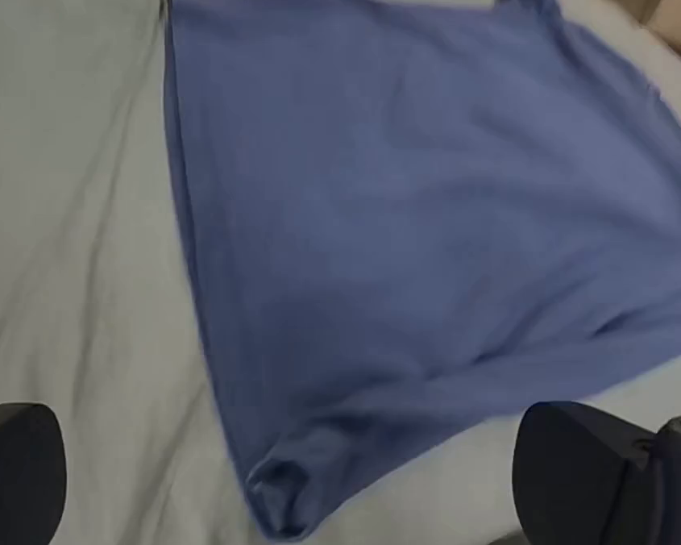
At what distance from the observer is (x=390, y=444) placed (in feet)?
0.68

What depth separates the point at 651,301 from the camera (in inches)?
12.05

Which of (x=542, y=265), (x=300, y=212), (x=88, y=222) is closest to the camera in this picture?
(x=88, y=222)

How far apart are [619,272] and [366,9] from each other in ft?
1.14

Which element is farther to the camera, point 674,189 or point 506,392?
point 674,189

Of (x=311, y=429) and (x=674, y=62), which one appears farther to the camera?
(x=674, y=62)

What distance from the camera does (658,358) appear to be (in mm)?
280

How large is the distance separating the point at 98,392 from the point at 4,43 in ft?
1.02

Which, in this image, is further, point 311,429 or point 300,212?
point 300,212

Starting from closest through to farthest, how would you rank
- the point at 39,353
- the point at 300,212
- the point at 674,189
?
the point at 39,353
the point at 300,212
the point at 674,189

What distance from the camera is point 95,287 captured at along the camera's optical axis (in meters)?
0.21

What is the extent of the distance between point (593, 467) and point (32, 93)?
0.36m

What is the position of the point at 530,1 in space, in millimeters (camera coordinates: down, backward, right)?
(-359, -523, 274)

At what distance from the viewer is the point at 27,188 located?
224 millimetres

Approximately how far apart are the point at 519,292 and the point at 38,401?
0.903 feet

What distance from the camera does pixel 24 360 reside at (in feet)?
0.59

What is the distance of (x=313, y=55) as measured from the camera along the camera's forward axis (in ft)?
1.16

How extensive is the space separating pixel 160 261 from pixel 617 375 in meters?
0.29

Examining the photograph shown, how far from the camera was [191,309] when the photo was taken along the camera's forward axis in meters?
0.22

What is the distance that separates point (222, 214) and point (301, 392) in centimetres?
10.9

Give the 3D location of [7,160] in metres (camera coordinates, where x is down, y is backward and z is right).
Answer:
(-0.064, -0.228, -0.207)

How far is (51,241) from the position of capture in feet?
0.70

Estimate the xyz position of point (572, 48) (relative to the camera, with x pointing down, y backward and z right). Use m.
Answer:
(-0.270, -0.492, 0.305)
